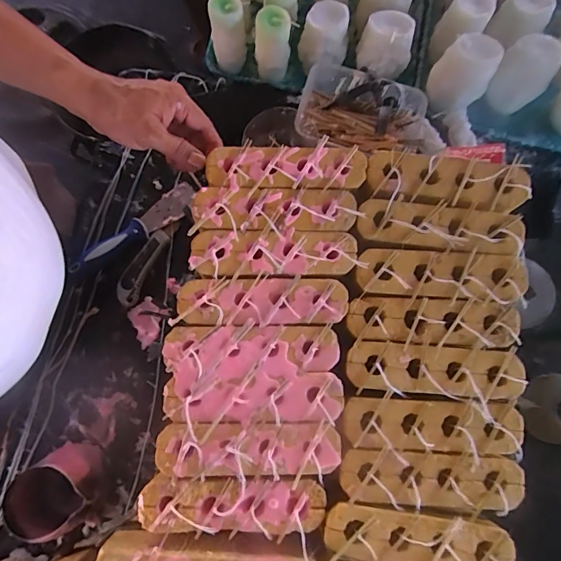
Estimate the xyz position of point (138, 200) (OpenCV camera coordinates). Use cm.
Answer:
(-21.5, -12.2, 66.0)

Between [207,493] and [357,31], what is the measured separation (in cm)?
76.3

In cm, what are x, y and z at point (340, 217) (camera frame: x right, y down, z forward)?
(6.0, -6.3, 43.6)

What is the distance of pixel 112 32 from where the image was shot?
1296 millimetres

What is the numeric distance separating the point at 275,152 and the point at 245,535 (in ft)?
1.203

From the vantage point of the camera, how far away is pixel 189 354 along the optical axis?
0.407m

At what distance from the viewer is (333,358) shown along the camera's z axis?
1.356 ft

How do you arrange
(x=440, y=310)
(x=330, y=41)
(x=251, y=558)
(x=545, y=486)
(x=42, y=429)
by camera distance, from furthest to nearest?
1. (x=545, y=486)
2. (x=330, y=41)
3. (x=42, y=429)
4. (x=440, y=310)
5. (x=251, y=558)

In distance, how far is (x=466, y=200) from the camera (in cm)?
44.0

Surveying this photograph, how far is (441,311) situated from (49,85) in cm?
43.5

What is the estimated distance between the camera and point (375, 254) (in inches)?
17.00

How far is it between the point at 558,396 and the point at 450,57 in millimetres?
1084

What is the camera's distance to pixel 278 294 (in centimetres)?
42.6

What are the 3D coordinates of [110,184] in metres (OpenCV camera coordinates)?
(-0.258, -0.145, 0.657)

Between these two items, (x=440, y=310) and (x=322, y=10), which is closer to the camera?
(x=440, y=310)

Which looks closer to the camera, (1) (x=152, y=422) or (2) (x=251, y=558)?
(2) (x=251, y=558)

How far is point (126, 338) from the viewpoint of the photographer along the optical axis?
62.1 cm

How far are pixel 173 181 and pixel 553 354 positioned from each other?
1.324 meters

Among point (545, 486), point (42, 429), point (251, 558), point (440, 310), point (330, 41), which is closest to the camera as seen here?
point (251, 558)

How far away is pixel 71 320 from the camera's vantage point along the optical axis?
0.618 meters

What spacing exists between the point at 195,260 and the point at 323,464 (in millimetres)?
224

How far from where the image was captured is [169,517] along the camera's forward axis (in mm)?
377

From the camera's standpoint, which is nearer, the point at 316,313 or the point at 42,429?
the point at 316,313
